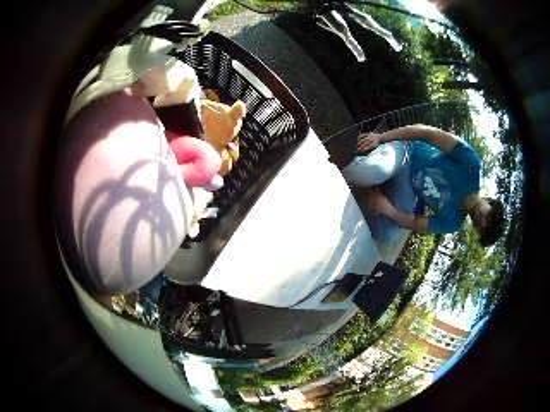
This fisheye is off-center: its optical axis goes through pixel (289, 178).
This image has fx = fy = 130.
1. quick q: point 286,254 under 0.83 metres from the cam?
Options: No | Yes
Yes
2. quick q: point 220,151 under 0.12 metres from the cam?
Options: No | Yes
No
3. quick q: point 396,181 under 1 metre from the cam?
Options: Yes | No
Yes
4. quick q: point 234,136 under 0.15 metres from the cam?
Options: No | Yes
No
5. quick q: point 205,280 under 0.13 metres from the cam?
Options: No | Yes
No
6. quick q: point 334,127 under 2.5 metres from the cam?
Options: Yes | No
Yes
